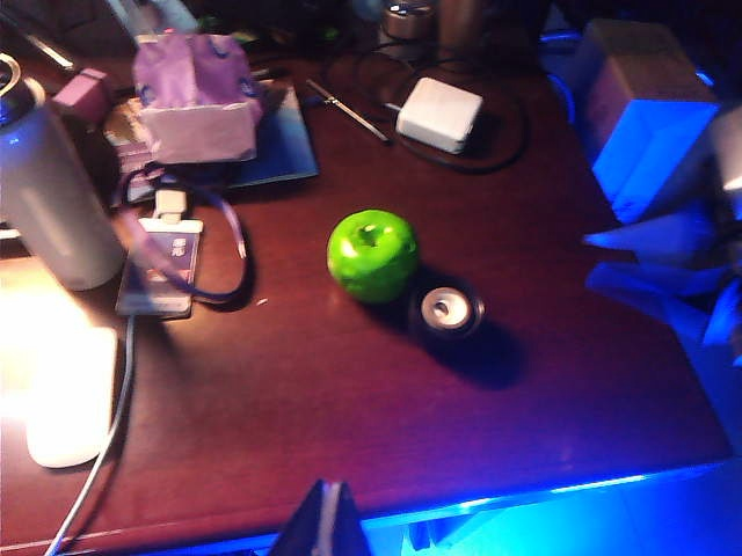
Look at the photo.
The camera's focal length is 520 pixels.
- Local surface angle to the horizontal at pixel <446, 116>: 2 degrees
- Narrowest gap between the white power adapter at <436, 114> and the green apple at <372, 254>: 16.6 centimetres
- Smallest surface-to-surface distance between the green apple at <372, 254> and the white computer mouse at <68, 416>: 18.2 centimetres
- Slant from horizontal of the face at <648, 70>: 1 degree
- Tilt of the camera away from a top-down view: 33 degrees
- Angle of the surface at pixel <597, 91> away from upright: 4 degrees
